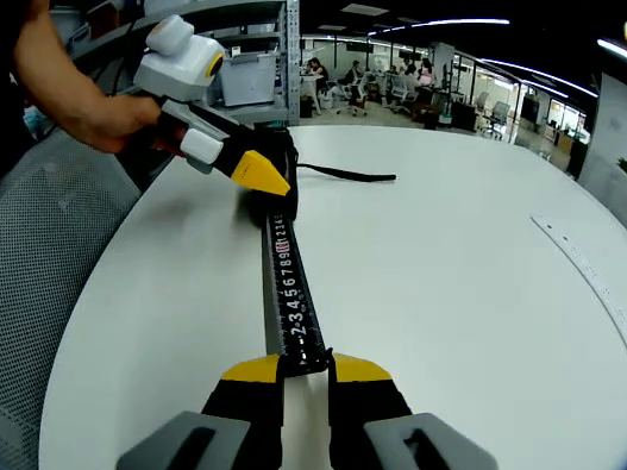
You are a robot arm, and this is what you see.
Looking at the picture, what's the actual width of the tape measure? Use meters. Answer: Approximately 0.023 metres
